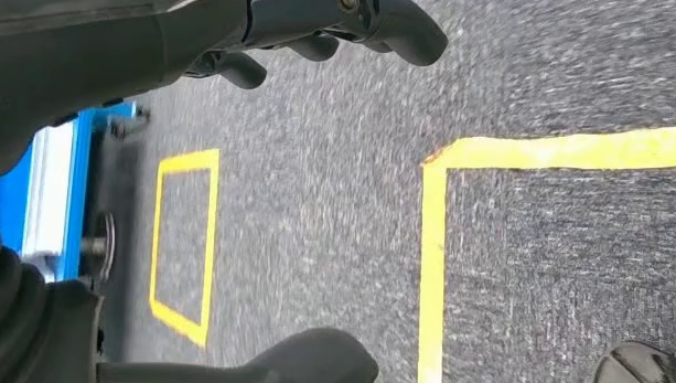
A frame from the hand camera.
From where the picture was taken, the spot at (525, 61) is about 50.9 centimeters away.
The estimated distance from the spot at (278, 150) to the spot at (539, 366) is 52.0 centimeters.
In this image, the spot at (302, 82) is behind the spot at (539, 366) by roughly 28.8 centimeters.
The range from the camera to the spot at (278, 150) is 83.4 centimeters.
The real-world distance between the spot at (525, 61) and the spot at (311, 270) is approximately 44.2 centimeters.
The camera sees the spot at (311, 270) at a depth of 76.7 centimeters.
Judging by eye, the spot at (336, 161) is 72.5 centimeters from the camera.
The distance between the lens and the spot at (512, 227) is 52.1 centimeters.
